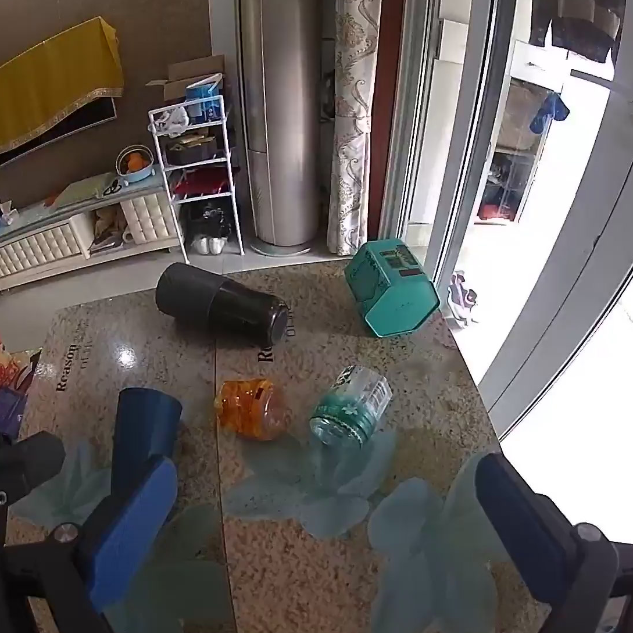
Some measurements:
If the camera pans right, does the black cylinder @ (x=203, y=300) leave the frame earlier or later than whatever is at the centre right now? earlier
If this image were displayed normally, would the black cylinder @ (x=203, y=300) show up on the left or right half? left
